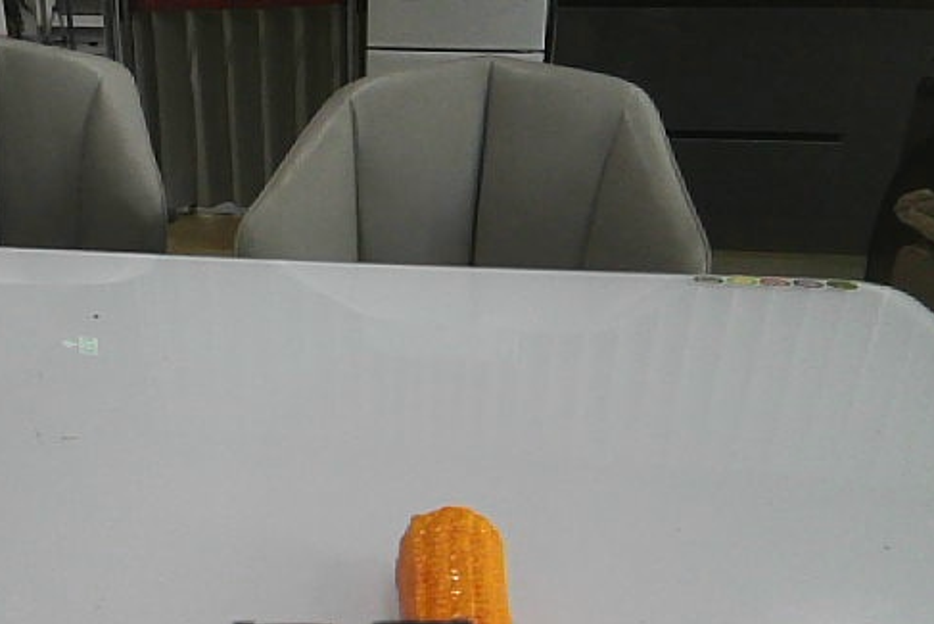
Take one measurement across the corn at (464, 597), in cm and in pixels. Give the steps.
True span ~ 4.4 cm
Opposite edges: (400, 605), (509, 592)
Span in the image = sqrt((509 - 400)**2 + (605 - 592)**2) = 110 px
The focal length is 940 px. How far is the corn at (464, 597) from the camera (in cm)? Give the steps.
Depth = focal length * true span / span in the image = 940 * 4.4 / 110 = 37.6 cm
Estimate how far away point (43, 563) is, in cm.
45.4
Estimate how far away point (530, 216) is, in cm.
102.4
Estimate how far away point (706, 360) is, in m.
0.687
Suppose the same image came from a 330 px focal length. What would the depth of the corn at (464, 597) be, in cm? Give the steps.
Depth = focal length * true span / span in the image = 330 * 4.4 / 110 = 13.2 cm
